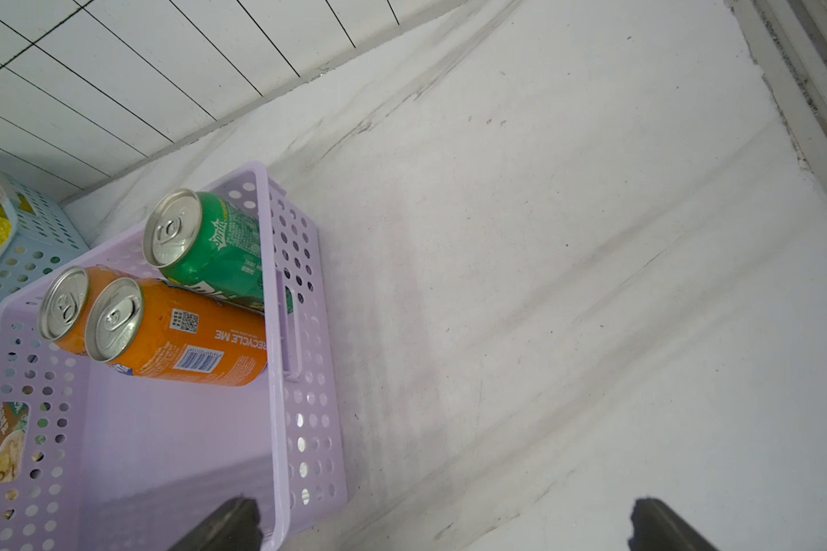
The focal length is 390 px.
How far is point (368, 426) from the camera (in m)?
0.300
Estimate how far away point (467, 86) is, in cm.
35.5
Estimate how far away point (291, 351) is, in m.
0.277
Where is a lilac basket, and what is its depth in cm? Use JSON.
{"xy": [138, 451], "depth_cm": 37.5}
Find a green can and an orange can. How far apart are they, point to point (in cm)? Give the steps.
Green can: pixel (200, 243), depth ≈ 25.7 cm
Orange can: pixel (162, 331), depth ≈ 25.8 cm
Gap across the image ≈ 6.1 cm
Depth gap = 25.8 − 25.7 = 0.1 cm
Straight-line distance = √(gap across the image² + depth gap²) = √(6.1² + 0.1²) = 6.1 cm
